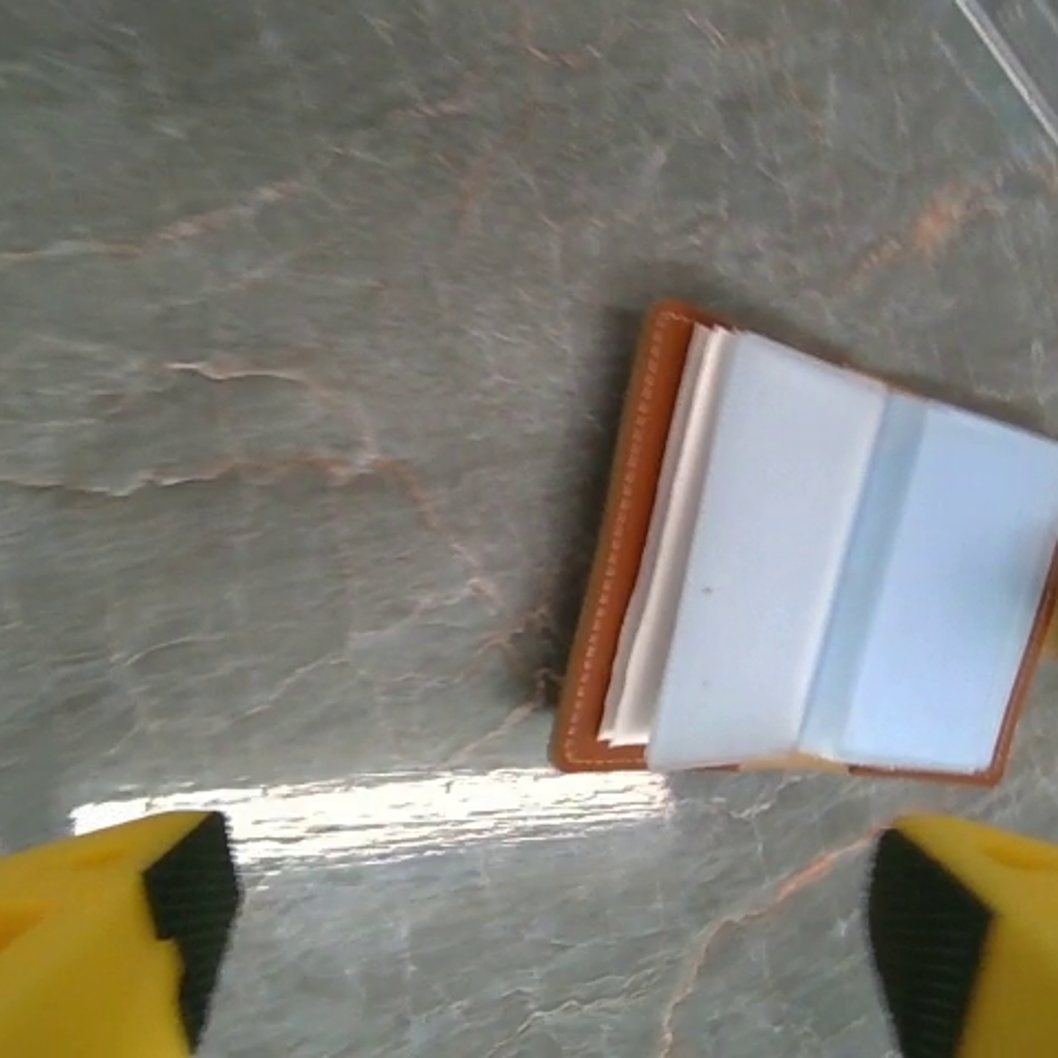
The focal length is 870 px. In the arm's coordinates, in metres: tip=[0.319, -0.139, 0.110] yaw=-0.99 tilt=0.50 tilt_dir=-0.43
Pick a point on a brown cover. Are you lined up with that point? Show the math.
Brown cover: pixel (578, 750)
Going straight down, the gripper lands at: (359, 616)
Offset right in the image ≈ 0.042 m
Offset up in the image ≈ -0.031 m
Image right, in the arm's axes = (cos(yaw), sin(yaw)) = (cos(-0.99), sin(-0.99)) = (0.549, -0.836)
Image up, in the arm's axes = (-sin(yaw), cos(yaw)) = (0.836, 0.549)
Move = offset right · image right + offset up · image up = 0.042 · (0.549, -0.836) + (-0.031) · (0.836, 0.549) = (-0.003, -0.052) m
Goal = tip + move = (0.319, -0.139) + (-0.003, -0.052) = (0.316, -0.191) m
Distance to move = √((-0.003)² + (-0.052)²) = 0.052 m
Lined up (within 0.02 m)? 0.052 ≥ 0.02, so no
